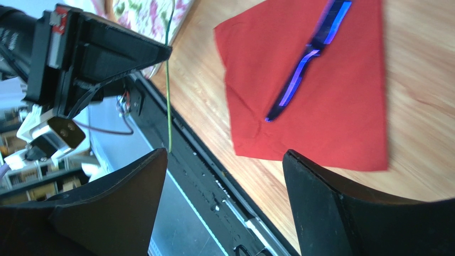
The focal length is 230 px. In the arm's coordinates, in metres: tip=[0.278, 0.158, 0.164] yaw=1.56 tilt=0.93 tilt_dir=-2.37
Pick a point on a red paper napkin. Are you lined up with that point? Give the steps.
Red paper napkin: pixel (331, 124)
Going straight down, the gripper lands at: (318, 114)
Offset right in the image ~ 0.015 m
Offset up in the image ~ -0.010 m
Image right, in the arm's axes = (cos(yaw), sin(yaw)) = (cos(1.56), sin(1.56)) = (0.011, 1.000)
Image up, in the arm's axes = (-sin(yaw), cos(yaw)) = (-1.000, 0.011)
Move = offset right * image right + offset up * image up = 0.015 * (0.011, 1.000) + (-0.010) * (-1.000, 0.011) = (0.010, 0.015) m
Goal = tip + move = (0.278, 0.158) + (0.010, 0.015) = (0.288, 0.173) m
Distance to move = sqrt(0.010**2 + 0.015**2) = 0.018 m
Lined up (within 0.02 m)? 0.018 < 0.02, so yes
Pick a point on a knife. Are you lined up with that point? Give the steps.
Knife: pixel (331, 29)
Going straight down, the gripper lands at: (318, 114)
Offset right in the image ~ 0.006 m
Offset up in the image ~ 0.087 m
Image right, in the arm's axes = (cos(yaw), sin(yaw)) = (cos(1.56), sin(1.56)) = (0.011, 1.000)
Image up, in the arm's axes = (-sin(yaw), cos(yaw)) = (-1.000, 0.011)
Move = offset right * image right + offset up * image up = 0.006 * (0.011, 1.000) + 0.087 * (-1.000, 0.011) = (-0.087, 0.007) m
Goal = tip + move = (0.278, 0.158) + (-0.087, 0.007) = (0.191, 0.165) m
Distance to move = sqrt((-0.087)**2 + 0.007**2) = 0.087 m
Lined up (within 0.02 m)? 0.087 >= 0.02, so no
